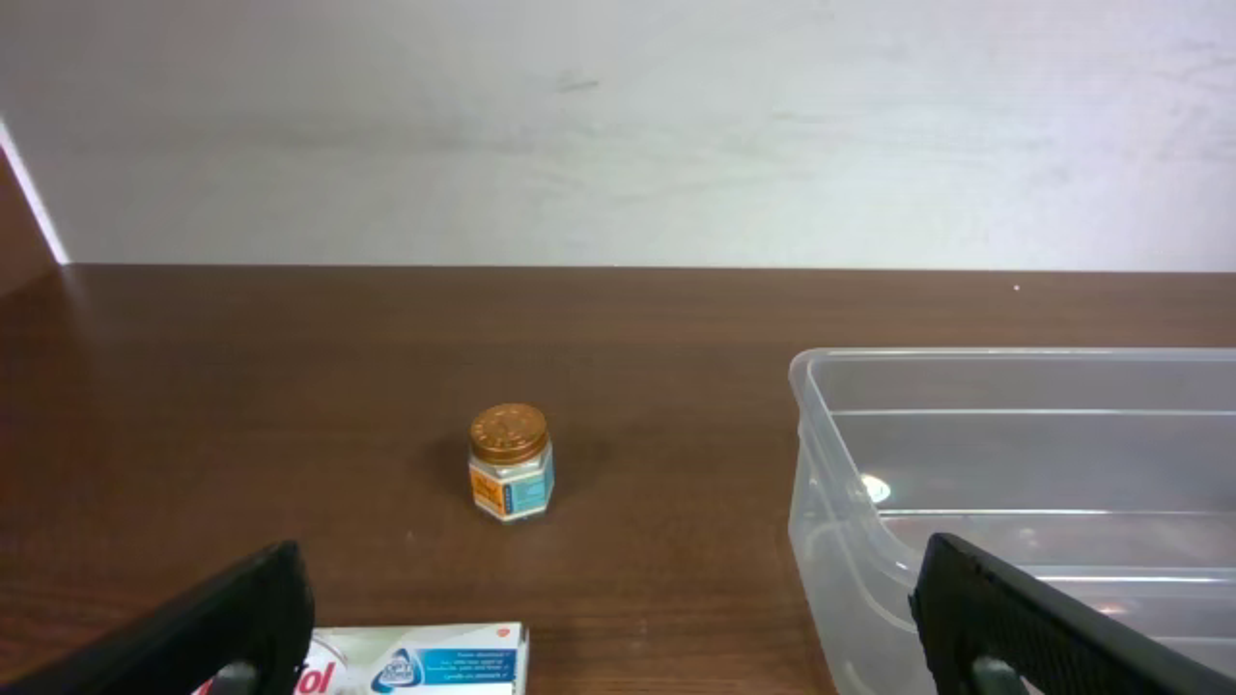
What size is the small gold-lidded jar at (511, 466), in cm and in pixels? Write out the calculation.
Real span ≈ 6.1 cm
Opposite edges: (511, 404), (511, 520)
Apparent span = 520 - 404 = 116 px
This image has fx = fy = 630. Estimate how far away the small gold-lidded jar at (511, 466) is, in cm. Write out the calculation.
Distance from the camera = focal length × real span / apparent span = 630 × 6.1 / 116 = 33.1 cm
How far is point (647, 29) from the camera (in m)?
0.535
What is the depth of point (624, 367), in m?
0.473
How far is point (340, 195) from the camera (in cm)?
60.2
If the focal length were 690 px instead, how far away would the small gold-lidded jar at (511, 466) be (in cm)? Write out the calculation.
Distance from the camera = focal length × real span / apparent span = 690 × 6.1 / 116 = 36.3 cm
